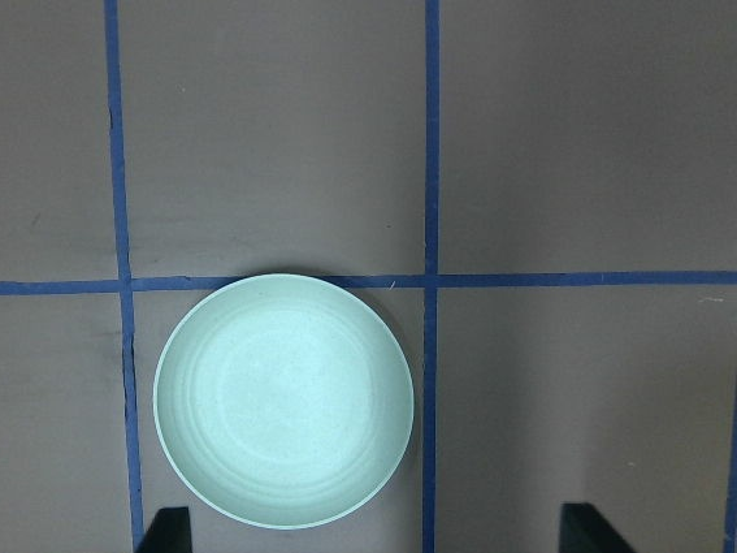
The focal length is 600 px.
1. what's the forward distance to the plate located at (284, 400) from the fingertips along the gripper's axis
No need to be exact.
Roughly 32 cm ahead of the tips.
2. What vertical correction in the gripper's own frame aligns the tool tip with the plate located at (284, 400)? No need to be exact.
Shift 5 cm down.
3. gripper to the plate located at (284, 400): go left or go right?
Left, I think.
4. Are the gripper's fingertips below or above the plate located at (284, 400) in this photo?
The gripper's fingertips appear below the plate located at (284, 400) in the photo.
